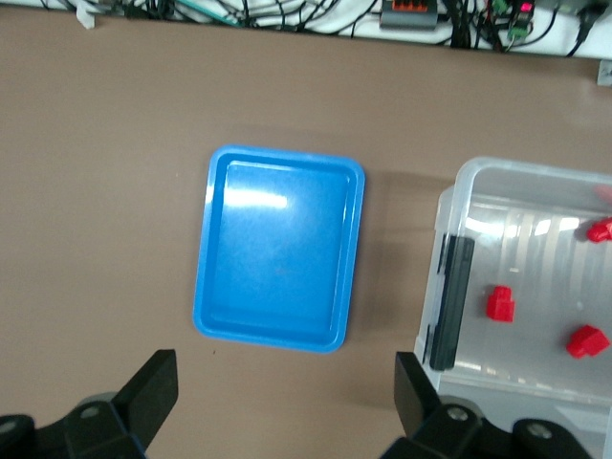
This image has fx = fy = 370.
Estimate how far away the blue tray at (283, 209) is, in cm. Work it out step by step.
Actual size ≈ 32.9 cm
Edges: (265, 344), (289, 152)
Size in pixels = √((289 - 265)² + (344 - 152)²) = 193 px
Distance from the camera = focal length · actual size / size in pixels = 370 · 32.9 / 193 = 63.1 cm
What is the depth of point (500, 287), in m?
0.621
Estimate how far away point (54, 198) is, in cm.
66.7
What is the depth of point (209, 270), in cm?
64.8
